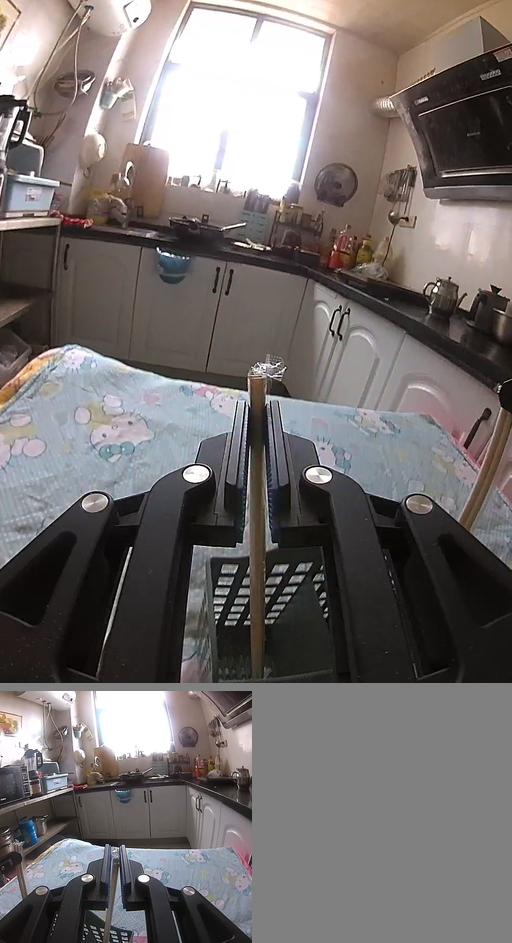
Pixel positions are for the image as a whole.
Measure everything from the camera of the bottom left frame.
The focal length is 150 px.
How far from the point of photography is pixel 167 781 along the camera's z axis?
145.8 cm

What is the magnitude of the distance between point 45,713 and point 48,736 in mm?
350

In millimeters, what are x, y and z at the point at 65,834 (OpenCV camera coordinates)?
(-703, 206, 1621)

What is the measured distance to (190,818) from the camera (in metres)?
1.375

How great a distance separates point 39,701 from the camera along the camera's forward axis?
1.091m

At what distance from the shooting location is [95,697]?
184.4 centimetres

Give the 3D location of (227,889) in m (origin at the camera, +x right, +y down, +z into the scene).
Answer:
(0.277, 0.194, 0.289)

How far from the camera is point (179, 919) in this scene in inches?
2.29

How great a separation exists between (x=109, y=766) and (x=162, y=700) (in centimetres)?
139.9

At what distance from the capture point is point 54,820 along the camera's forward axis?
1.623 meters

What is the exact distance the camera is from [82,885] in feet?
0.225

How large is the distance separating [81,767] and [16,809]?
1.143 m

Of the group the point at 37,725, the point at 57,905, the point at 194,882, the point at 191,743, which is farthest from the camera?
the point at 191,743

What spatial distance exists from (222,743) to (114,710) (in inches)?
65.85

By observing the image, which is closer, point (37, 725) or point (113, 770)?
point (37, 725)

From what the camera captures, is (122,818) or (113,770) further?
(113,770)

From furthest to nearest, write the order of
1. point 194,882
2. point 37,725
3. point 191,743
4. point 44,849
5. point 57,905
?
1. point 191,743
2. point 37,725
3. point 44,849
4. point 194,882
5. point 57,905

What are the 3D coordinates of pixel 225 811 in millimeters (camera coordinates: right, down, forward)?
(494, -25, 601)

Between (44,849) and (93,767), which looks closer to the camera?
(44,849)

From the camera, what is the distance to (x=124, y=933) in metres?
0.148

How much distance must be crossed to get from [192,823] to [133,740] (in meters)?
1.464

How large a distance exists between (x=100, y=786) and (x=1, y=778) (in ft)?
3.653

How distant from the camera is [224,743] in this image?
125.4 cm
